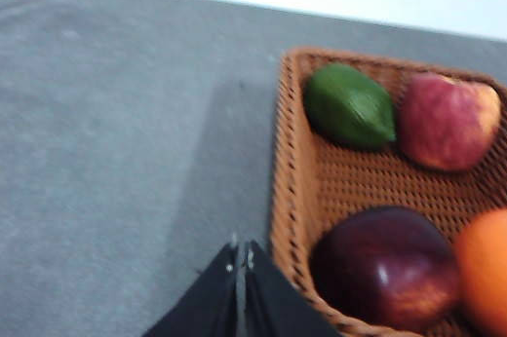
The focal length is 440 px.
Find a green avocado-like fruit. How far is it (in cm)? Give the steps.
Pixel: (348, 108)
Opposite edges: (307, 82), (395, 138)
Size in the image = sqrt((395 - 307)^2 + (138 - 82)^2) = 104 px
Real size ≈ 8.4 cm
Distance = focal length * real size / size in the image = 440 * 8.4 / 104 = 35.5 cm
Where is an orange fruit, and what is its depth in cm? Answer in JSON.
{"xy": [500, 246], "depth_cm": 21.4}
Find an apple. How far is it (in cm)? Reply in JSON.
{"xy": [383, 267], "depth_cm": 19.4}
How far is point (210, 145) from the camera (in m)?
0.370
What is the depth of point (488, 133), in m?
0.322
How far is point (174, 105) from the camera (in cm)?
41.6
